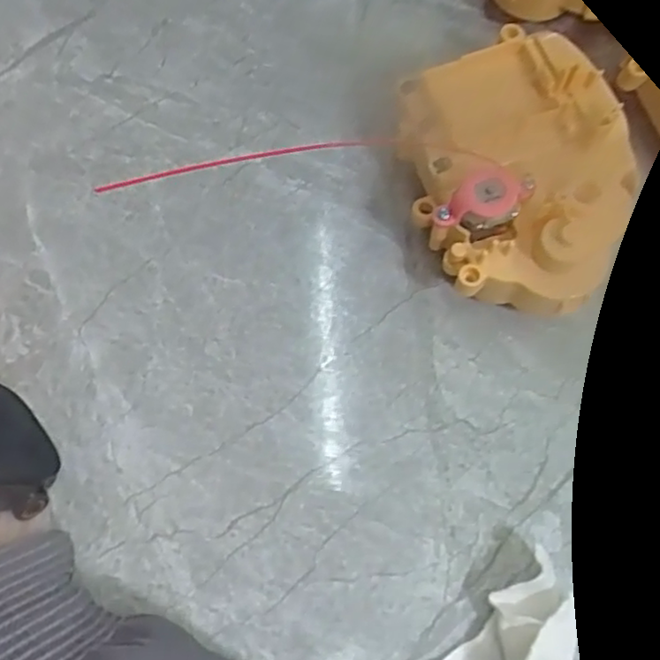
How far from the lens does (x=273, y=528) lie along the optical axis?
0.216 meters

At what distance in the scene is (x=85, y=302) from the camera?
23.5 centimetres

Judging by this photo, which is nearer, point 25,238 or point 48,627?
point 48,627

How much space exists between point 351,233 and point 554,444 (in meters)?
0.104

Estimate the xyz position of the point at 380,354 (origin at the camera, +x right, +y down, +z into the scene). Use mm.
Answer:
(18, 9, 235)

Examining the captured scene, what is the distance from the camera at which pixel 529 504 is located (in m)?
0.222

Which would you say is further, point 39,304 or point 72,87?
point 72,87

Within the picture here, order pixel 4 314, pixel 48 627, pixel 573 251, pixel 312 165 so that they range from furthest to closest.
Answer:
pixel 312 165
pixel 4 314
pixel 573 251
pixel 48 627

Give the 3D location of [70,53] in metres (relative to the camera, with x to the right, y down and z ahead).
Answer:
(-0.104, -0.110, 0.264)

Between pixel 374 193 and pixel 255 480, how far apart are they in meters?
0.114

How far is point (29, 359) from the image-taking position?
8.99 inches

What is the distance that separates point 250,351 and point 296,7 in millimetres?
156

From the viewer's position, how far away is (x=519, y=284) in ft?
0.713

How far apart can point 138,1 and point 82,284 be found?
0.418ft

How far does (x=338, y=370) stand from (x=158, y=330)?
6.5cm

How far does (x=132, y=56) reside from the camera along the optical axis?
10.44 inches

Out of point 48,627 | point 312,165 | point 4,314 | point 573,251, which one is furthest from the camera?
point 312,165

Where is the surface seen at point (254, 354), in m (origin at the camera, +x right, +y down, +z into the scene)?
(-0.027, 0.009, 0.232)

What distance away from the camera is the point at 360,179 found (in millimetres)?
255

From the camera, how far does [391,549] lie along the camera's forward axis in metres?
0.215

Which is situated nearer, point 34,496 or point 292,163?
point 34,496

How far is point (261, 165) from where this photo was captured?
253 mm

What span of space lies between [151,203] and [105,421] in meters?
0.081
